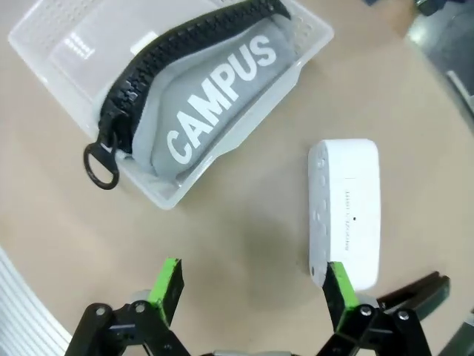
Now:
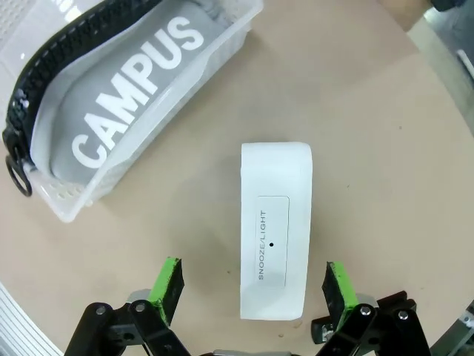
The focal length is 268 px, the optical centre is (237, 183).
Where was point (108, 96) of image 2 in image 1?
[198, 97]
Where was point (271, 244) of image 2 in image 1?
[354, 218]
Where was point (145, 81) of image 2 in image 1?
[228, 89]
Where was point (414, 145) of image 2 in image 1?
[432, 147]
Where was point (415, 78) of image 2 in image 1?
[428, 93]
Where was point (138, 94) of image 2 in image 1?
[222, 100]
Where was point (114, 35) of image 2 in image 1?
[220, 42]
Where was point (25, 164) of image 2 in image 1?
[118, 151]
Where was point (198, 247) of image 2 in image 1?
[269, 241]
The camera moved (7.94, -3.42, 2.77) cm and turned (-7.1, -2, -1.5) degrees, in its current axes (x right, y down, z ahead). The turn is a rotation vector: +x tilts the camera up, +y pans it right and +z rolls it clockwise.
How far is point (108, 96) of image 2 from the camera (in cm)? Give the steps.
In image 1: (198, 97)
Lens distortion: too large to triangulate
Estimated depth ~ 19.2 cm
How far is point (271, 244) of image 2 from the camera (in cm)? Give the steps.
In image 1: (354, 218)
Lens distortion: too large to triangulate
Estimated depth ~ 17.5 cm
